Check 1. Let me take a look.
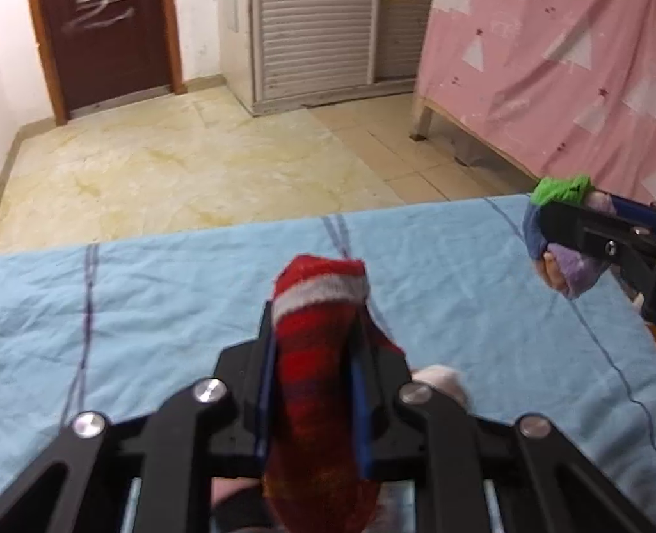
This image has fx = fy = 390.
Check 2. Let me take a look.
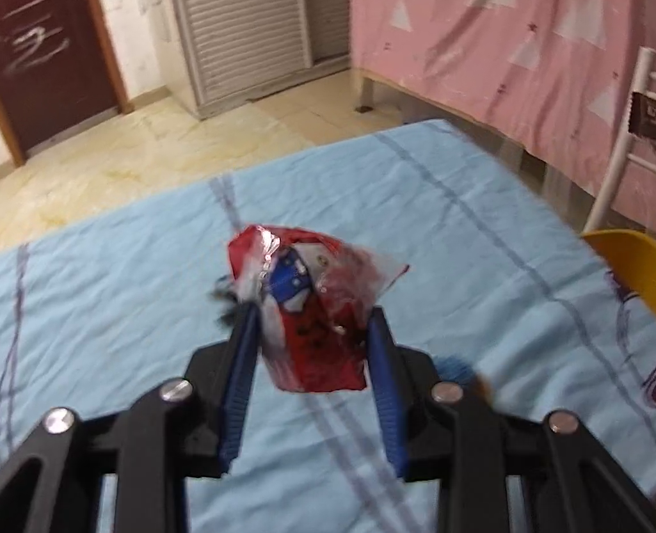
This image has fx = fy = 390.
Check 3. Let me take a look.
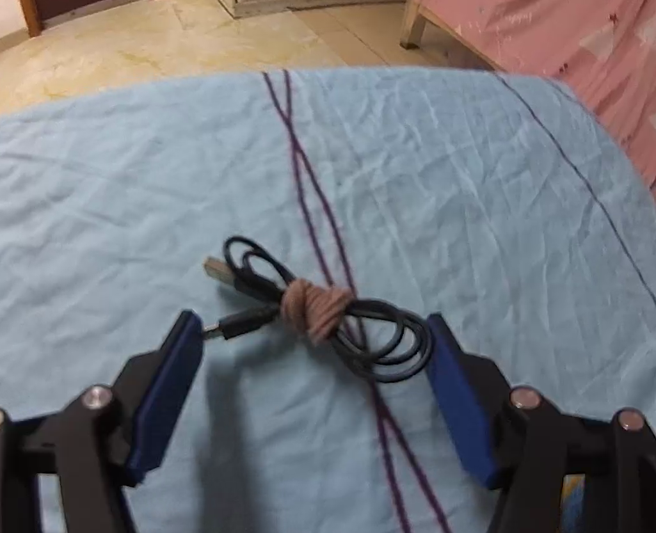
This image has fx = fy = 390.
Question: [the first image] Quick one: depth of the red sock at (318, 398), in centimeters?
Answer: It's roughly 9.2 cm from the lens.

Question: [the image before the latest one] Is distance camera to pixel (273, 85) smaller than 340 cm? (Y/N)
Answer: Y

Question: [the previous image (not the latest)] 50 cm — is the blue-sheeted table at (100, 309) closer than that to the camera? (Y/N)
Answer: Y

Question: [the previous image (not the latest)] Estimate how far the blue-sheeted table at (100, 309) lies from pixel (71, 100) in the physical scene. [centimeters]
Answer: roughly 247.9 cm

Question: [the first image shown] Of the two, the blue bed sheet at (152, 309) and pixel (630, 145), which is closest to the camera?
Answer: Should be the blue bed sheet at (152, 309).

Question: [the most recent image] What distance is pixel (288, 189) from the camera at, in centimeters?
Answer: Approximately 16.9 cm.

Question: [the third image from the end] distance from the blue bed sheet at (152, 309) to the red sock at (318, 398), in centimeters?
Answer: They're about 20.5 cm apart.

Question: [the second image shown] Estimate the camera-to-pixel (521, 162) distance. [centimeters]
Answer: Roughly 151.3 cm.

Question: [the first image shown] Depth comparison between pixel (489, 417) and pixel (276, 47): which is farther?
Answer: Pixel (276, 47) sits farther back.

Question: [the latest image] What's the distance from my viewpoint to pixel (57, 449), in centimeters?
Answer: Looks like 5.7 cm.

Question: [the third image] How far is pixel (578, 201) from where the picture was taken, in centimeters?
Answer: Around 19.1 cm.

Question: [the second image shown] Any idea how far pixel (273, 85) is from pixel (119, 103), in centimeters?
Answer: Around 104.6 cm.

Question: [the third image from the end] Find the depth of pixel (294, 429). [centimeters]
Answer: Pixel (294, 429) sits about 9.0 cm away.

